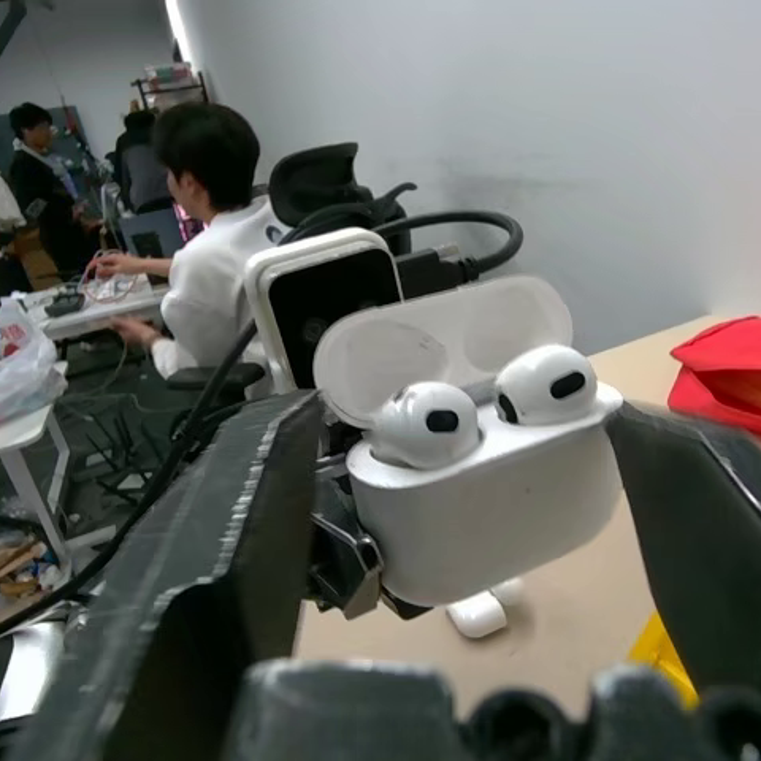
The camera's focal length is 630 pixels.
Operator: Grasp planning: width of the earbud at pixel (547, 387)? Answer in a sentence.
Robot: I'd put it at 1.9 centimetres.
